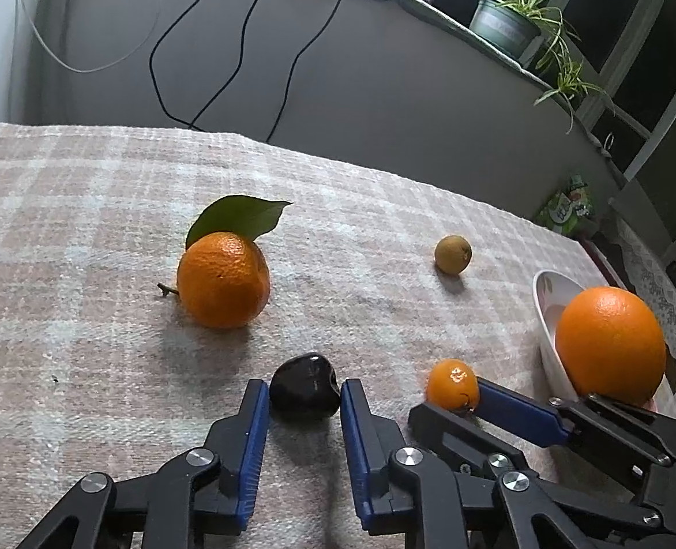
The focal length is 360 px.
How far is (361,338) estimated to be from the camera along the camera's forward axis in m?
0.164

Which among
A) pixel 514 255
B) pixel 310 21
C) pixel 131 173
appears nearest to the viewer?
pixel 131 173

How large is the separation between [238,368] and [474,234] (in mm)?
253

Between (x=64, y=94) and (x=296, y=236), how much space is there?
1.492 ft

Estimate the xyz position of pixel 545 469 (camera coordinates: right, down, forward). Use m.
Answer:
(0.118, 0.104, 0.150)

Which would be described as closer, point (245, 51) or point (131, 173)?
point (131, 173)

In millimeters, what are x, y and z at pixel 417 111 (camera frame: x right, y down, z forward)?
(146, -291, 578)

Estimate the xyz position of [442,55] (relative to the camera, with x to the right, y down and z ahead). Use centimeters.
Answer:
(18.4, -37.3, 50.3)

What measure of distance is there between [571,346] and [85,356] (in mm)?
228

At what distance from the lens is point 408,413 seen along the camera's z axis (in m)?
0.144

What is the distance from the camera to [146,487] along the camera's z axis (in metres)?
0.062

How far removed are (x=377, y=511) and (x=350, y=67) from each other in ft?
1.832

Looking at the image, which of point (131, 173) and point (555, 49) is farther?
point (555, 49)

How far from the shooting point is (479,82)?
1.835 feet

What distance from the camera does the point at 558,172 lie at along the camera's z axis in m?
0.819

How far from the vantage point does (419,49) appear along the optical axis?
485 millimetres

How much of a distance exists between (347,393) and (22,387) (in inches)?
4.49

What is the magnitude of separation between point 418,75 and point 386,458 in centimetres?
59.9

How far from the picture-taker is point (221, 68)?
0.409 m

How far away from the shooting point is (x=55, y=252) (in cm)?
11.9

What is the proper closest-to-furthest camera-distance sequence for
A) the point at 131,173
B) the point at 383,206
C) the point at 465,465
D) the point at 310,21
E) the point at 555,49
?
1. the point at 465,465
2. the point at 131,173
3. the point at 383,206
4. the point at 310,21
5. the point at 555,49

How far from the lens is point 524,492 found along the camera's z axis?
0.205ft
